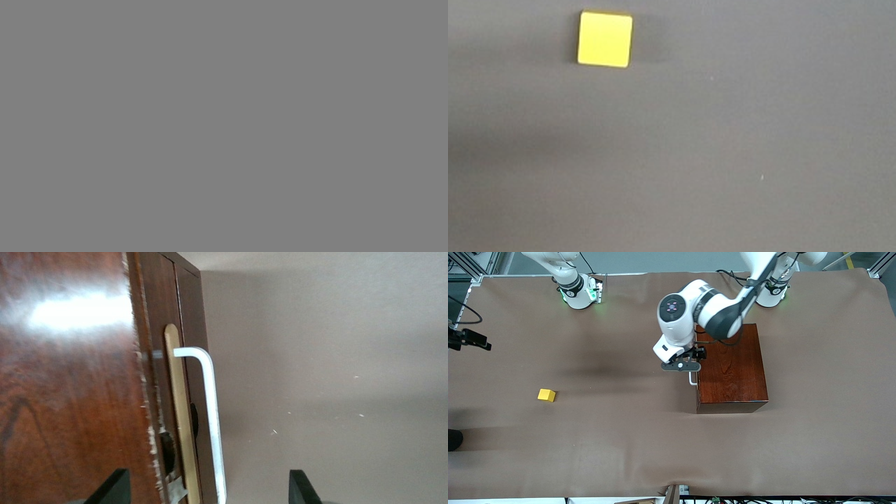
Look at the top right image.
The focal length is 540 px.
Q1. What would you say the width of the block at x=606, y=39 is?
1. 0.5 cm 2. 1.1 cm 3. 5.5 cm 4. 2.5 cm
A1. 3. 5.5 cm

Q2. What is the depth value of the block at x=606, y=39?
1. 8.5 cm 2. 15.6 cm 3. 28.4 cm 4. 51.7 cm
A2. 4. 51.7 cm

